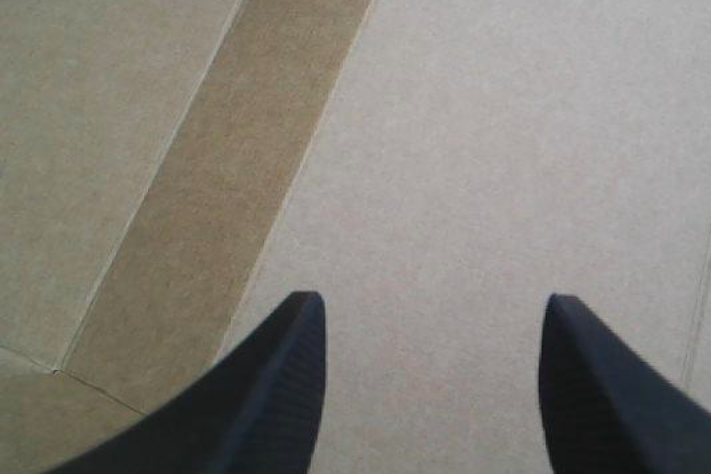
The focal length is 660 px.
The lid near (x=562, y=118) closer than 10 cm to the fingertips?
no
